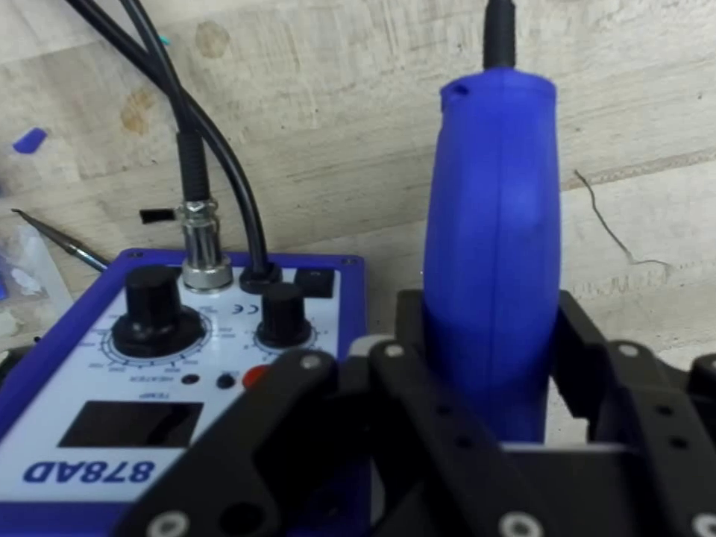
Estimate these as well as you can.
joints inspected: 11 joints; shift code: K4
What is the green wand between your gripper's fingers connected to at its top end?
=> It's blue, not green; a black cable.
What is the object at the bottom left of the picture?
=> A control unit with knobs
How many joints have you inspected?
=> 11 joints
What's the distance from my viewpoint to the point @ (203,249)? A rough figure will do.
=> About 8 in from the camera.
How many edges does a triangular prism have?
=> Nine edges
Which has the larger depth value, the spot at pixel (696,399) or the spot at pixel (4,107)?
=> My answer is the spot at pixel (4,107).
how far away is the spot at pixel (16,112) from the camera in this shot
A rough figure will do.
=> The camera is 8 in from the spot at pixel (16,112).
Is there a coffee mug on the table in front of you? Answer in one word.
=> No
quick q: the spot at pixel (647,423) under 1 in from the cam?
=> nope
